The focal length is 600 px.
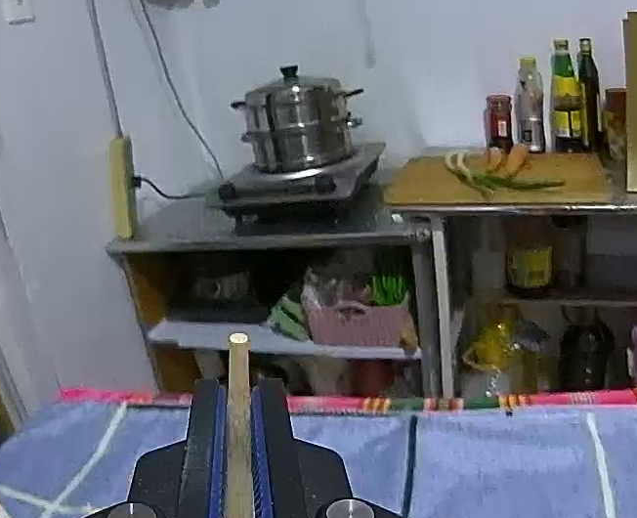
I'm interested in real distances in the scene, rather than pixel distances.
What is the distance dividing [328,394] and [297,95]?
802 millimetres

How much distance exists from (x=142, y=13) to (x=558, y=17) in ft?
3.482

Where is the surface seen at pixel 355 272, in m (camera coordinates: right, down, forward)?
(0.077, 0.028, 1.267)

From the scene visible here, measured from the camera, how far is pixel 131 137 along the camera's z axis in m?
1.409

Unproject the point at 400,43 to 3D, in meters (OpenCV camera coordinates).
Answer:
(0.217, -0.540, 1.450)

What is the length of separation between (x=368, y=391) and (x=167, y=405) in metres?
0.966

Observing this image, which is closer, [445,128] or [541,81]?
[541,81]

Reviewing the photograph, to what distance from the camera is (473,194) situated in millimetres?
1094

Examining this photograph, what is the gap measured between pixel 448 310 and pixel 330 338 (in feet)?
0.856

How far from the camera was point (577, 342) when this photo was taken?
144.3 centimetres

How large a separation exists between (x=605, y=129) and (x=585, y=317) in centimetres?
47.1

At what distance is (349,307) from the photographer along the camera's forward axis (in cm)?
123.7

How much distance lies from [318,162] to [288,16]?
49.1 cm

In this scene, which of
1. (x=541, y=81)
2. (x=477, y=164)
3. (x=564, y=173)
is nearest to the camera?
(x=564, y=173)

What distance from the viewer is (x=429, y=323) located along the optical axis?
1.205 metres

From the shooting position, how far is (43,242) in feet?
3.837

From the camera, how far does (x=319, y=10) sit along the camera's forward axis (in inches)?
58.43

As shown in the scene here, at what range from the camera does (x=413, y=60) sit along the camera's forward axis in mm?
1456

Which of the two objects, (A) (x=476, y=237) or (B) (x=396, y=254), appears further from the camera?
(A) (x=476, y=237)

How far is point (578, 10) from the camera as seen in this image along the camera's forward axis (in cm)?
126.6

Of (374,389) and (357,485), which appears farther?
(374,389)

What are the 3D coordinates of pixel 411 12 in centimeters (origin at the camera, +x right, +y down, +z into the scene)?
(24.8, -61.2, 141.1)

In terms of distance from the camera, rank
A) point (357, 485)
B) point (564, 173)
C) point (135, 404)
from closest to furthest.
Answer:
point (357, 485)
point (135, 404)
point (564, 173)
